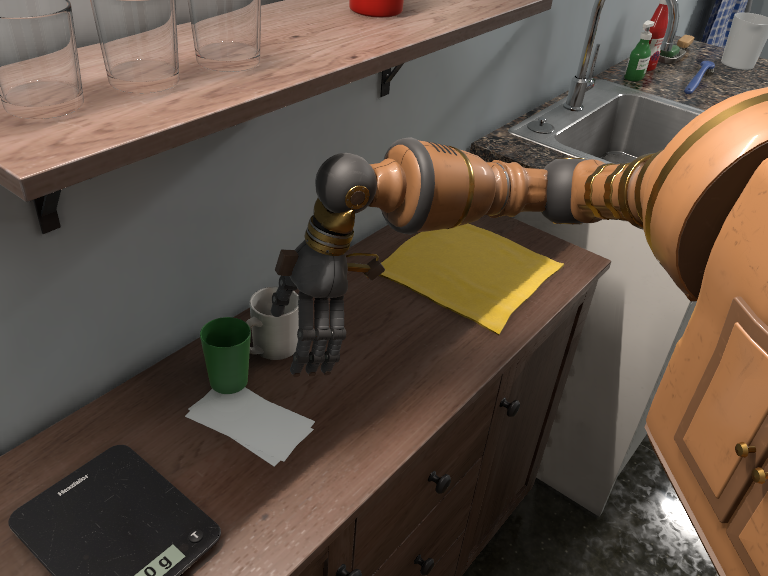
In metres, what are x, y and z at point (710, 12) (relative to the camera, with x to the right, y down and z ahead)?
(1.293, -1.091, 2.775)

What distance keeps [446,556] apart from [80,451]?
0.820m

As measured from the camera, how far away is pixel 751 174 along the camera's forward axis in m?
0.573

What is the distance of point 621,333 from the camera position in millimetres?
1617

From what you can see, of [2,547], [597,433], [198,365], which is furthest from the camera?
[597,433]

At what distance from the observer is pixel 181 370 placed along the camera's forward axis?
3.652ft

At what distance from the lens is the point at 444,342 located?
1.212m

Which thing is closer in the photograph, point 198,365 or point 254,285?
point 198,365

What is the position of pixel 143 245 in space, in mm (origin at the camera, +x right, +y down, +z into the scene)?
(-344, -61, 1002)

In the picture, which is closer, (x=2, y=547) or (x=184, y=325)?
(x=2, y=547)

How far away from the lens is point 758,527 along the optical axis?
52.1cm

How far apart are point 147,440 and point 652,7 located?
2.042m

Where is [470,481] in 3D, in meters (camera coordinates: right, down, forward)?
(0.169, 0.378, 1.369)

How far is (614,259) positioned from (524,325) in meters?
0.400

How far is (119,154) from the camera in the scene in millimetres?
618

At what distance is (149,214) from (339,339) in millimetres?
328

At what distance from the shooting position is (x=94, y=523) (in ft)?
2.842

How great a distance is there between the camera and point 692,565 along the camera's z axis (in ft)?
5.989

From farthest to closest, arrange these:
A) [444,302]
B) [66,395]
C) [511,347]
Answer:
[444,302]
[511,347]
[66,395]

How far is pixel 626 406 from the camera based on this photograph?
170.0 centimetres

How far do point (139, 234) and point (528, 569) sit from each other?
4.360ft

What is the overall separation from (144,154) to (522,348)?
0.772m

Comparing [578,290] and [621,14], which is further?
[621,14]
